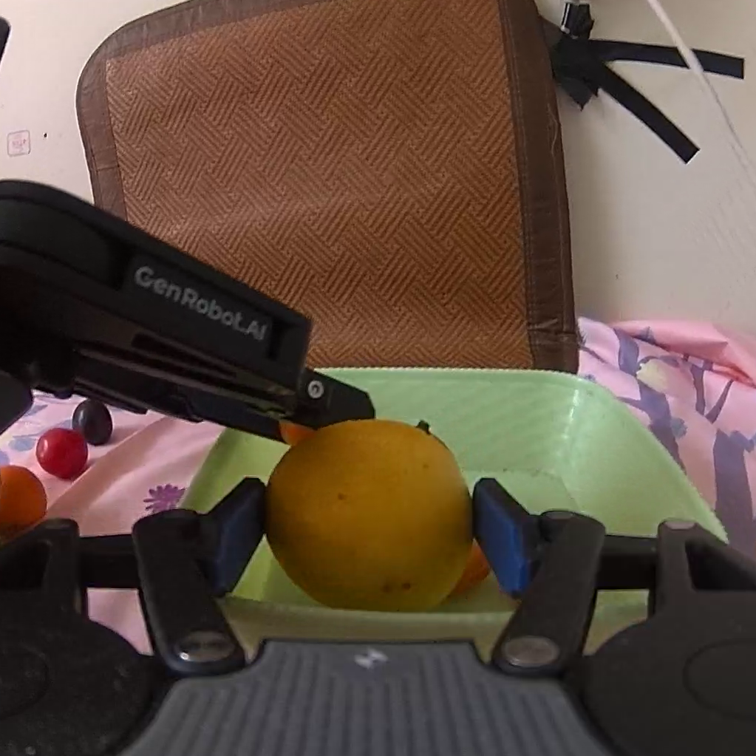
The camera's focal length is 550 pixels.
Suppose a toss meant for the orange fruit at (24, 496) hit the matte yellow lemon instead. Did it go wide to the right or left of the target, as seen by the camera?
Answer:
right
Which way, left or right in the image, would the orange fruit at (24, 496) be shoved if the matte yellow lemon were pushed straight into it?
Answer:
left
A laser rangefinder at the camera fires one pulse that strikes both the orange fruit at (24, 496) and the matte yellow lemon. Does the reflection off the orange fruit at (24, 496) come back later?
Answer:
yes
